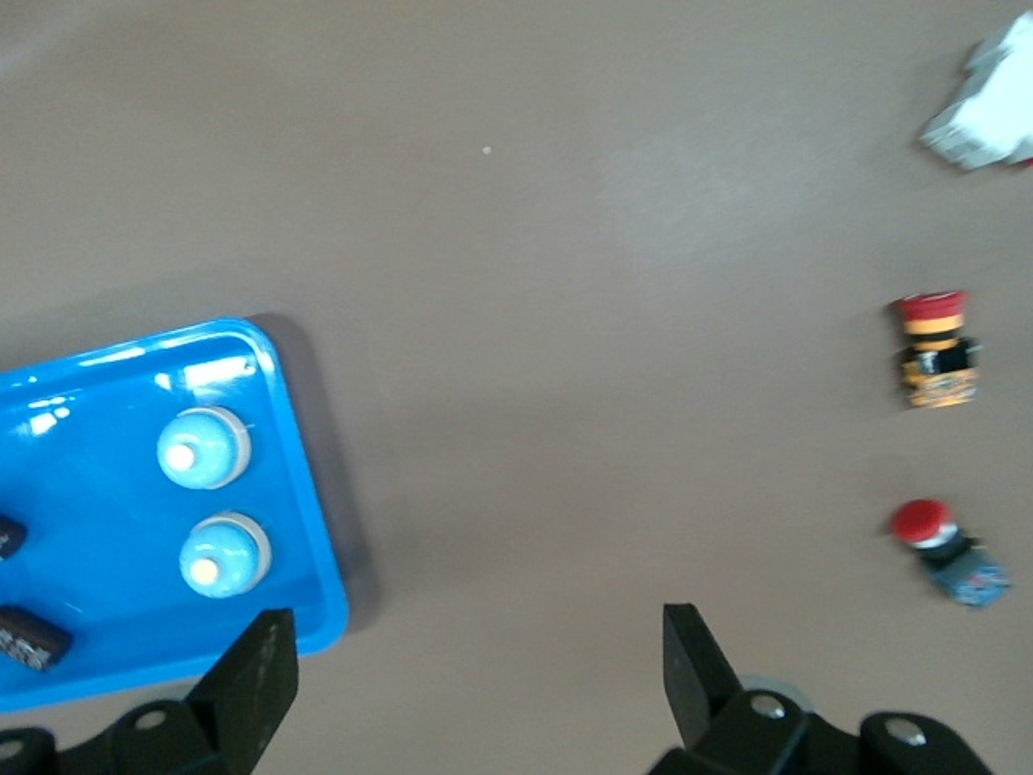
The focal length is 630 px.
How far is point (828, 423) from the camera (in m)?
0.46
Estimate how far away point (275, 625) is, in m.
0.14
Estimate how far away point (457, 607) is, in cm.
49.9
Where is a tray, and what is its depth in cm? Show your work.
Location: (94, 569)
Opposite edges: (111, 345), (178, 678)
Size in pixels = sqrt((178 - 111)^2 + (678 - 345)^2) = 340 px
True size: about 26.3 cm
Distance from the camera = focal length * true size / size in pixels = 630 * 26.3 / 340 = 48.7 cm
